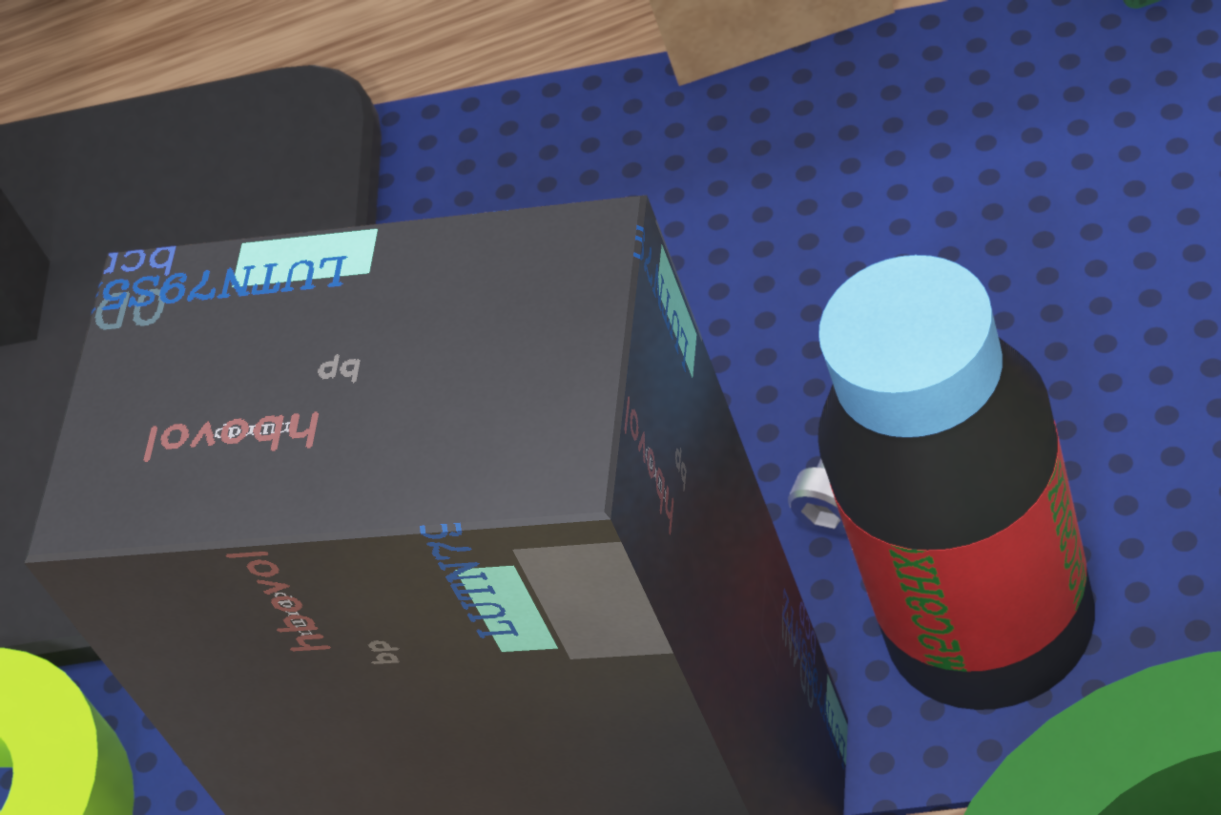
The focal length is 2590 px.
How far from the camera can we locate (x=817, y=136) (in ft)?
2.009

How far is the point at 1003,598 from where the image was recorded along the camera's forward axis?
479mm

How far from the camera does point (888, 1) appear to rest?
2.054ft

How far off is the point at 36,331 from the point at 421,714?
25.4 cm

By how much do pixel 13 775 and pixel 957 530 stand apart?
209mm

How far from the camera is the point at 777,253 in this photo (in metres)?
0.594

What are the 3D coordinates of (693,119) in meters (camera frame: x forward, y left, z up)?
(0.627, -0.020, 0.070)

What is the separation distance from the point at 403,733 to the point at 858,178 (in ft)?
0.766

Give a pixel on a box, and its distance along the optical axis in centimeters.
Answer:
[435, 528], 36.5 centimeters

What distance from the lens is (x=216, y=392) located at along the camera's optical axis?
1.284ft

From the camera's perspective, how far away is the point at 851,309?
1.484 ft

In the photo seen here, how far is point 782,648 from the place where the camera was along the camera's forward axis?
1.511 ft

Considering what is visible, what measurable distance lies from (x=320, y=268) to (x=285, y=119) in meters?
0.257

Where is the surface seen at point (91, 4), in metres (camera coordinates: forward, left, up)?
(0.719, 0.144, 0.112)

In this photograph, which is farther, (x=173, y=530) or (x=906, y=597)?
(x=906, y=597)

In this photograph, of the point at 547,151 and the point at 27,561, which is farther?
the point at 547,151

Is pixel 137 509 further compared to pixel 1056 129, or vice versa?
pixel 1056 129

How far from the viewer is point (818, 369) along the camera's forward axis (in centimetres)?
57.1
